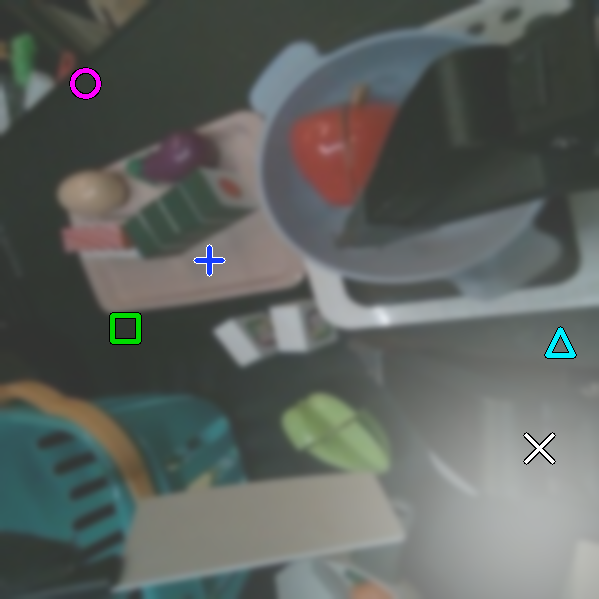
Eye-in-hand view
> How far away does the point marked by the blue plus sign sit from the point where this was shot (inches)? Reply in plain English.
The point marked by the blue plus sign has a depth from the camera of 14.0in.
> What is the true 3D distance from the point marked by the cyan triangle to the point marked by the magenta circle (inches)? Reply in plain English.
The actual distance between the point marked by the cyan triangle and the point marked by the magenta circle is close to 17.0in.
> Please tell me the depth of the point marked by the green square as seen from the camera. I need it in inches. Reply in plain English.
The point marked by the green square lies at roughly 16.9in from the camera.
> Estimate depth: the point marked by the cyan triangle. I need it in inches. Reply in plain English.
The camera's distance to the point marked by the cyan triangle comes out to 9.7in.
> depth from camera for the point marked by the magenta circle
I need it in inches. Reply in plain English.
The point marked by the magenta circle appears at a camera distance of 15.5in.
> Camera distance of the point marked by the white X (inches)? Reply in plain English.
The camera's distance to the point marked by the white X comes out to 2.7in.
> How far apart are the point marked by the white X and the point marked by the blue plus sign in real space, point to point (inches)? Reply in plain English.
From the point marked by the white X to the point marked by the blue plus sign it is 12.3in.
